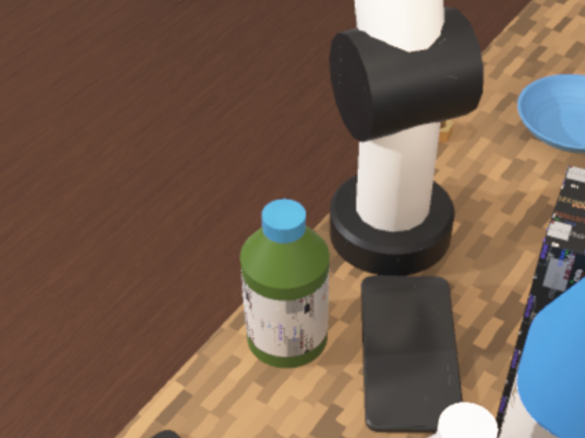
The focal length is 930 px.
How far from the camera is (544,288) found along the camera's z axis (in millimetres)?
538

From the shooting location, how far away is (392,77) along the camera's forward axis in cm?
65.5

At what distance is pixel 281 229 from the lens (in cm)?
63.3

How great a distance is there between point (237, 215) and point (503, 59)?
895 millimetres

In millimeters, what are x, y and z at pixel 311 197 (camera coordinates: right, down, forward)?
(38, -42, 1850)

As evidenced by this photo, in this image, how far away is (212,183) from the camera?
188.4 centimetres

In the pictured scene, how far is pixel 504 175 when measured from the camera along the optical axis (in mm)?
869

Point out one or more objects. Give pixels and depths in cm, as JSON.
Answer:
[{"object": "phone", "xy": [408, 353], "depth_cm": 71.2}, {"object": "bowl", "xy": [578, 113], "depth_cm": 92.6}]

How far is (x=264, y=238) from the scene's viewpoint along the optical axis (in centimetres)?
65.1

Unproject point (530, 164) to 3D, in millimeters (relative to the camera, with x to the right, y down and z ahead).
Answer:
(222, -50, 879)

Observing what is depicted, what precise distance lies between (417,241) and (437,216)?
3.4 cm

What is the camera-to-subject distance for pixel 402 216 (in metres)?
0.76

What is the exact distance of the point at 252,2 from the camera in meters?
2.36
